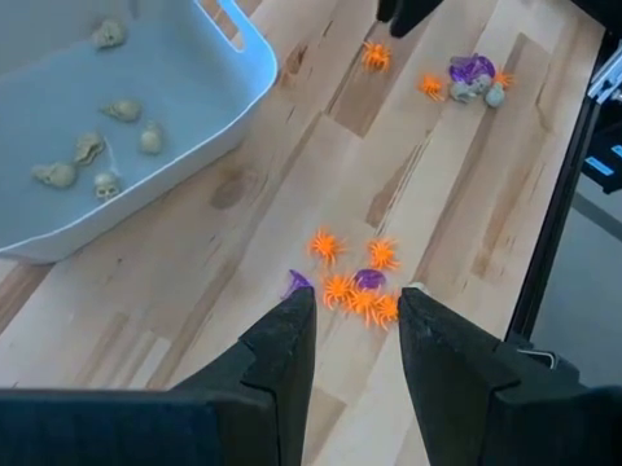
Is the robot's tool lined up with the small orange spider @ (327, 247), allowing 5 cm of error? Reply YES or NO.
NO
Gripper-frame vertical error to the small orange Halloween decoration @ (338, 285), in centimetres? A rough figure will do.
9 down
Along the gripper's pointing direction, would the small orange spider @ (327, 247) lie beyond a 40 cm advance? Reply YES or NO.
NO
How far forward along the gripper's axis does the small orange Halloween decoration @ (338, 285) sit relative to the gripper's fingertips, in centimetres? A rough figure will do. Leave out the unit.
19
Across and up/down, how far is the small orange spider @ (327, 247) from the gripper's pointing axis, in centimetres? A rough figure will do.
1 left and 6 down
